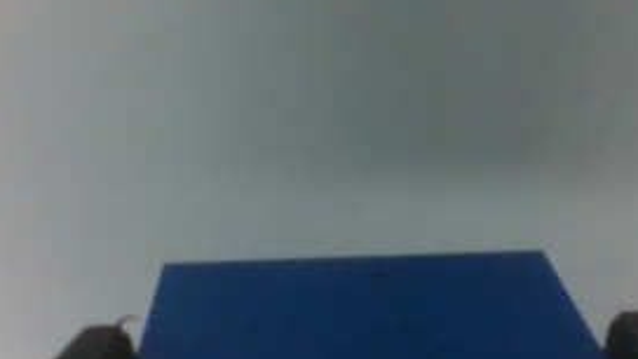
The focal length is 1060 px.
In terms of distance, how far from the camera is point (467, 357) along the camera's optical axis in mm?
127

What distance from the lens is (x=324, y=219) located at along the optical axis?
0.187 metres

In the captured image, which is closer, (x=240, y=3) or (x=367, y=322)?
(x=367, y=322)

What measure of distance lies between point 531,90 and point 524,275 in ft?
0.145

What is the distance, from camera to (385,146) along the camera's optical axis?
183 mm

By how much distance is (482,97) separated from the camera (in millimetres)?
180

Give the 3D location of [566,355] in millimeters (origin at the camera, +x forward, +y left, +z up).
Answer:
(127, -29, -21)

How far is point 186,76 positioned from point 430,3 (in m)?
0.042

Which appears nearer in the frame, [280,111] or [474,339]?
[474,339]

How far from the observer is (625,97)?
0.591 feet

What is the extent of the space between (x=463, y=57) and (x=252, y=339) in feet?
0.231

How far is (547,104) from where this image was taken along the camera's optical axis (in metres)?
0.180

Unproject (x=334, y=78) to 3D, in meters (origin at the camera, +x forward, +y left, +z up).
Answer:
(0.179, -0.003, 0.017)

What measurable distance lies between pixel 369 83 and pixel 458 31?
0.017 meters

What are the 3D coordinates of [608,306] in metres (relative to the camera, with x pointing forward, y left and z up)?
(0.195, -0.053, -0.023)

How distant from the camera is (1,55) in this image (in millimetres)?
174

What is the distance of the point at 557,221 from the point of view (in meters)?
0.188

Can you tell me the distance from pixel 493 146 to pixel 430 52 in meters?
0.020

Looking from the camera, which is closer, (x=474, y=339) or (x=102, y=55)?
(x=474, y=339)

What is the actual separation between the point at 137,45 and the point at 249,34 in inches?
0.73

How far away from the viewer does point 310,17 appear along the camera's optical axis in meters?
0.175
